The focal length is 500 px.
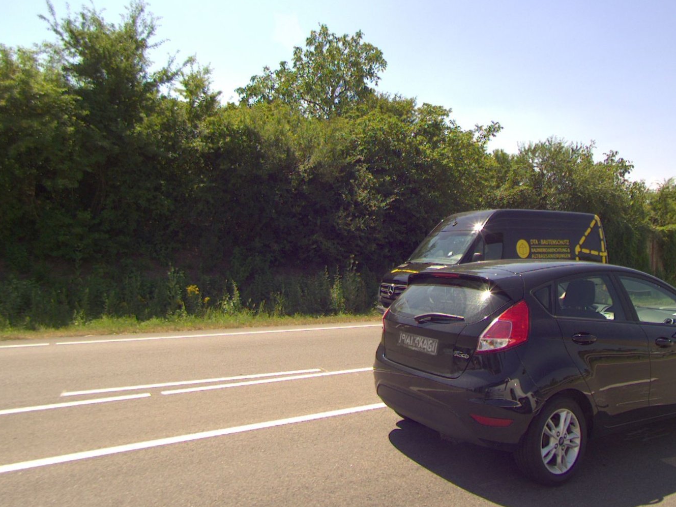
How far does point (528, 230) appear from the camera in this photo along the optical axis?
11111 mm

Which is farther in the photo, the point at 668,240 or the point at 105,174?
the point at 668,240

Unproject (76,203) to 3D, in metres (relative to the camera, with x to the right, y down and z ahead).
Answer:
(-7.62, -1.41, 14.83)

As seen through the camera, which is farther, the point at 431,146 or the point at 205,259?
the point at 431,146

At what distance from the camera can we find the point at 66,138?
12761 millimetres

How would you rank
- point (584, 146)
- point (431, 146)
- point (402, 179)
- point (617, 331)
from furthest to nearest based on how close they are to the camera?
point (584, 146) → point (402, 179) → point (431, 146) → point (617, 331)

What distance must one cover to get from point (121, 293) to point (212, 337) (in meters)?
5.25

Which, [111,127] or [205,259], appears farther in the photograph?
[205,259]

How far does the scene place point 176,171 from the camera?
51.5 ft

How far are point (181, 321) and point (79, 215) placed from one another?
5.27 meters

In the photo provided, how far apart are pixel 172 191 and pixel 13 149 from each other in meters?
4.12

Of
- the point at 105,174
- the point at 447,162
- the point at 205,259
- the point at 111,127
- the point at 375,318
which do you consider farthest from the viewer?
the point at 447,162

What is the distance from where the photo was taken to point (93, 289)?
12635 mm

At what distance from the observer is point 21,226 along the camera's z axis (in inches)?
568

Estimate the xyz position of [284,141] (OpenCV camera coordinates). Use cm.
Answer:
(-161, -326, 1518)

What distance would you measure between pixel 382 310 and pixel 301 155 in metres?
14.2

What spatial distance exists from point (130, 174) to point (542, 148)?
16801 mm

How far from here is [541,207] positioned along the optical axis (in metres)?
22.2

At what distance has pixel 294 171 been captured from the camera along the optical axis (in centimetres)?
1621

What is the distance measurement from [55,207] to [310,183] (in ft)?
24.2

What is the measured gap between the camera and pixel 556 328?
3.32m

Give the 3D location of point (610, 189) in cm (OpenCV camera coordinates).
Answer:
(1168, -262, 2118)

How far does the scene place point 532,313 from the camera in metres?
3.39
